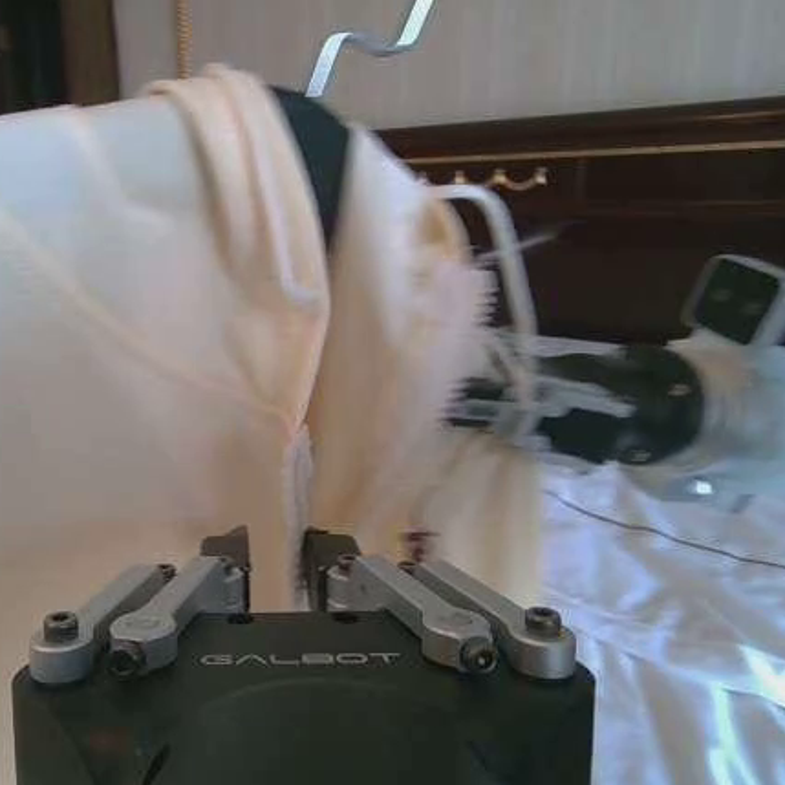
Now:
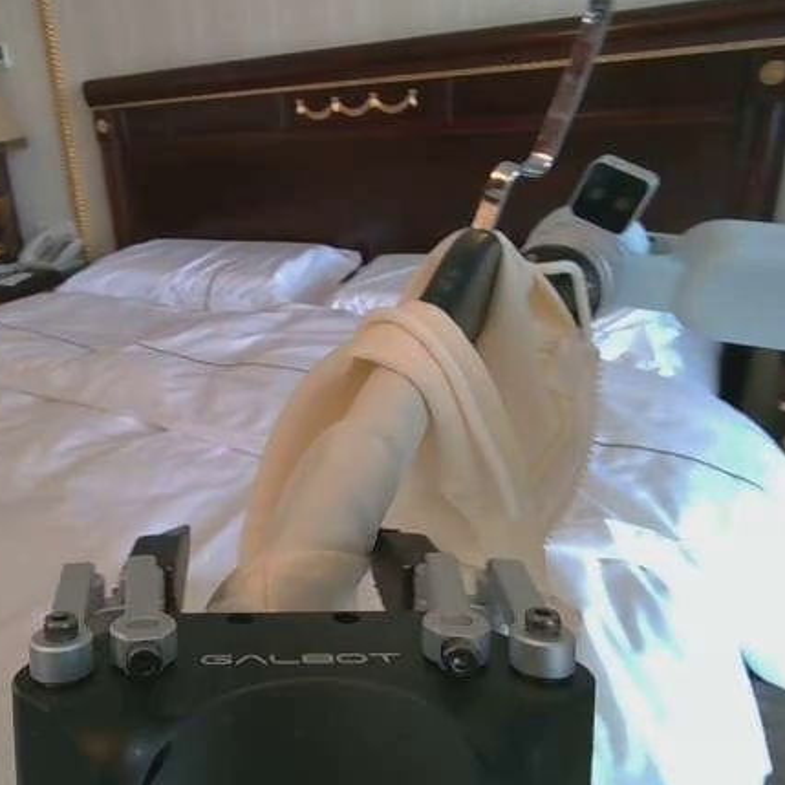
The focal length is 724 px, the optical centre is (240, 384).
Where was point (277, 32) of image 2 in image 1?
[405, 105]
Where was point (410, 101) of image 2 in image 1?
[539, 179]
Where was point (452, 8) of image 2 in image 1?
[590, 88]
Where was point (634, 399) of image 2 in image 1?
[779, 513]
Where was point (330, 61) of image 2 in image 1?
[457, 136]
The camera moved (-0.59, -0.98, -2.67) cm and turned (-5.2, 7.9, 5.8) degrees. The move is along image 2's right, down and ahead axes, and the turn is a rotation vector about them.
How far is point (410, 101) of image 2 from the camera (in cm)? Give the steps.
In image 1: (539, 179)
Lens distortion: small
Without the rotation = (539, 179) rotated by (5.2, -7.9, -5.8) degrees = (410, 93)
Disparity in y = 93 - 101 = -8 px, too small to triangulate
Estimated depth ≈ 185.1 cm
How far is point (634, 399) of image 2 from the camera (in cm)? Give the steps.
In image 1: (779, 513)
Lens distortion: small
Without the rotation = (779, 513) rotated by (5.2, -7.9, -5.8) degrees = (640, 393)
Disparity in x = 640 - 634 = 6 px, too small to triangulate
Estimated depth ≈ 107.5 cm
